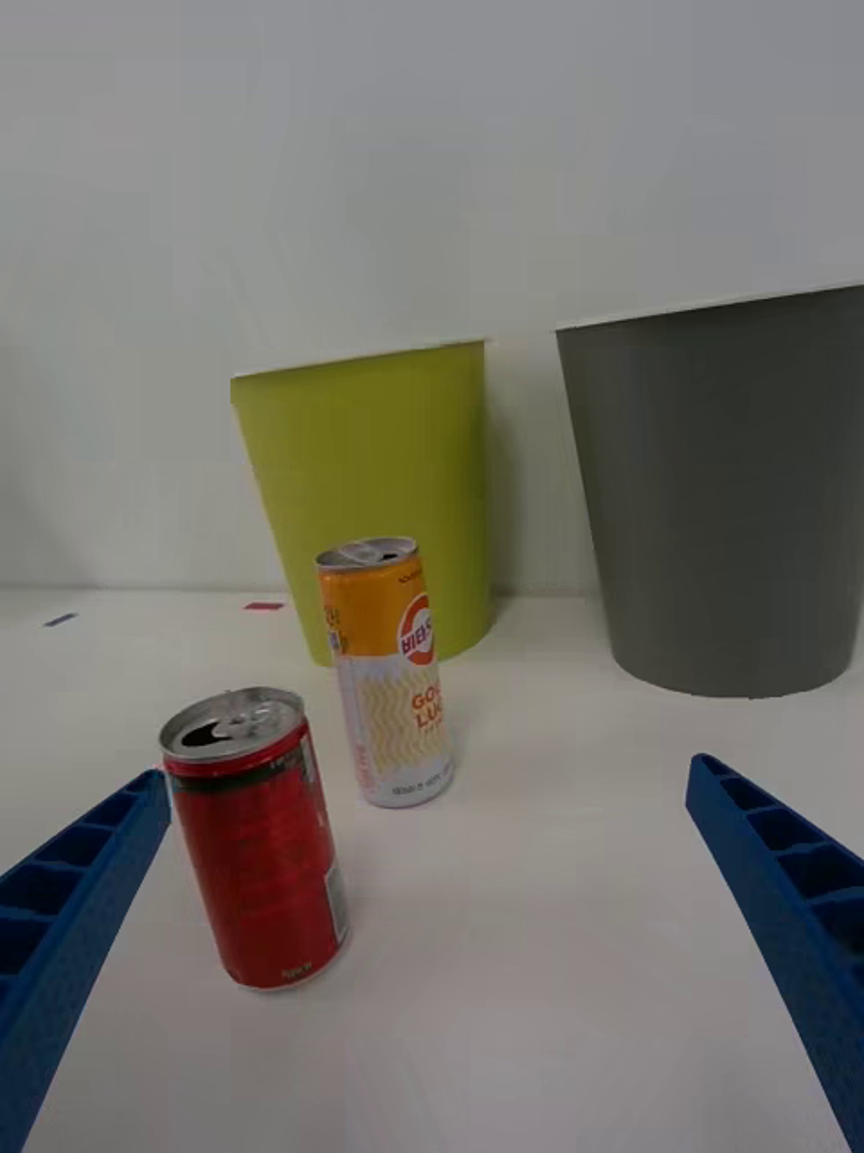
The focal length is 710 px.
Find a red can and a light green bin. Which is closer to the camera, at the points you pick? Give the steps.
Red can: pixel (258, 838), depth ≈ 24.3 cm
Light green bin: pixel (373, 483), depth ≈ 48.1 cm
Compare the depths: 24.3 < 48.1
Closer to the camera: red can
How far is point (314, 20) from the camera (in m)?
0.544
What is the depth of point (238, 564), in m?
0.780
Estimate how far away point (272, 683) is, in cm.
54.0
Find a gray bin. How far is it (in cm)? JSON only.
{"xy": [722, 496], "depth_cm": 38.3}
